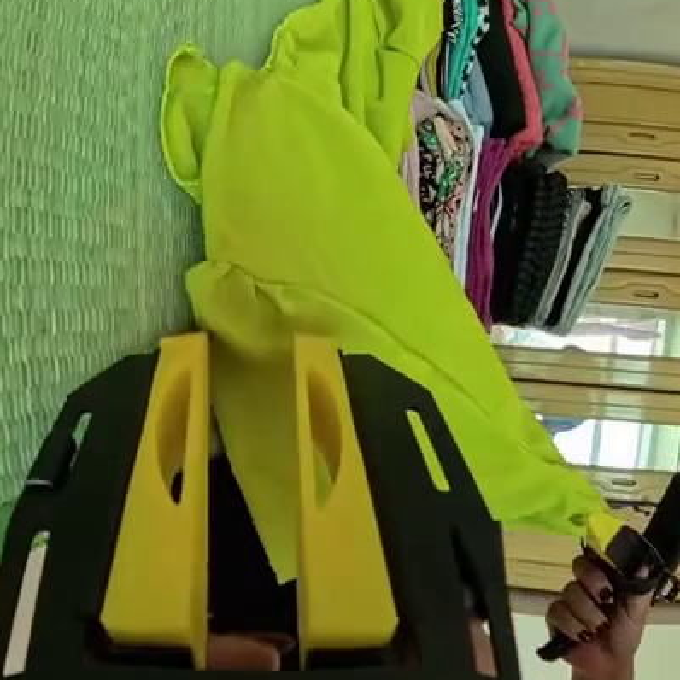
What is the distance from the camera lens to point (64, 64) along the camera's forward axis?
11.9 centimetres

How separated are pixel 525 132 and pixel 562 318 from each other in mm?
460

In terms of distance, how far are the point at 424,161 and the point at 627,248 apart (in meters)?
1.10

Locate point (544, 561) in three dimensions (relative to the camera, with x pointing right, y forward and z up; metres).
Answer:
(0.779, 1.593, -0.792)

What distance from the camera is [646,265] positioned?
4.687 ft

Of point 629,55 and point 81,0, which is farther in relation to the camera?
point 629,55

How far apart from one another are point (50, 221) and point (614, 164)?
5.591 ft

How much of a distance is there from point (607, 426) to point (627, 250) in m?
0.58

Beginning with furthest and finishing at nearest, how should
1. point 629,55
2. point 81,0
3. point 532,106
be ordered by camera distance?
1. point 629,55
2. point 532,106
3. point 81,0

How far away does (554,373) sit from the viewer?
5.043 ft

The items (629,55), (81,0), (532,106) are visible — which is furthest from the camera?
(629,55)

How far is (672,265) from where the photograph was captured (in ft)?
4.61

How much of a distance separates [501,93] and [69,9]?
118.1 cm

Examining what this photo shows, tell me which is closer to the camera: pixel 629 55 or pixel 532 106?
pixel 532 106

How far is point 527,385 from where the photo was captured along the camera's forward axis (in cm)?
156.3

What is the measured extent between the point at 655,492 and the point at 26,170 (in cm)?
190.5

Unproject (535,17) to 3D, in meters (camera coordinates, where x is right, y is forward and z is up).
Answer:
(0.519, 1.010, 0.795)

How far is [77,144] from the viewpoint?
128 millimetres

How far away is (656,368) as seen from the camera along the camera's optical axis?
145.0 centimetres

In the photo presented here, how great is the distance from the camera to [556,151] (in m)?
1.12

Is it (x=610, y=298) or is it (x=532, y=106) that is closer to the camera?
(x=532, y=106)

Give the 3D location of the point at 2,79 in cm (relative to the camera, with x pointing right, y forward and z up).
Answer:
(-8.9, 9.8, 7.4)

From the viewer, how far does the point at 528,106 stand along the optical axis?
1060 mm
